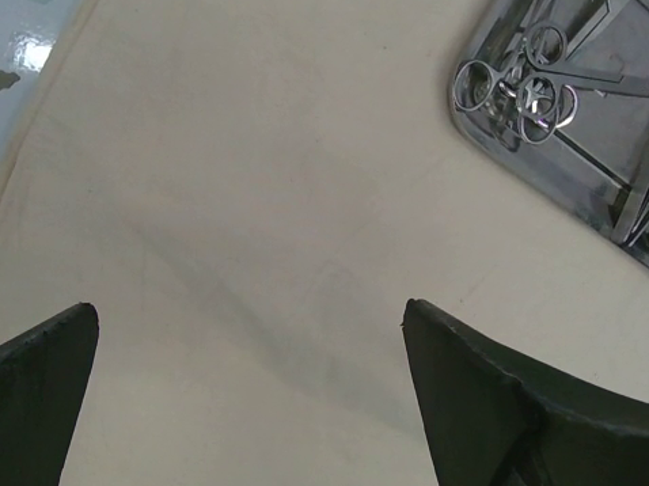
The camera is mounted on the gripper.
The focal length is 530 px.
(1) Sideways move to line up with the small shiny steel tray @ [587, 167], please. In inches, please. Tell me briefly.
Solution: About 7.8 in to the right, I think.
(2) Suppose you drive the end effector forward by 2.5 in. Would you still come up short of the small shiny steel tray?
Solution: Yes.
